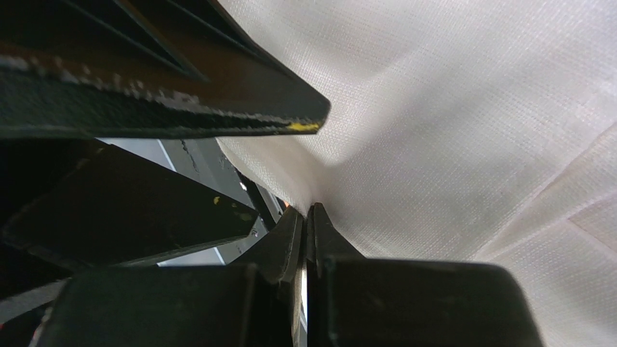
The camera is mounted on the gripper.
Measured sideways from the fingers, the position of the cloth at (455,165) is 56 millimetres to the right.
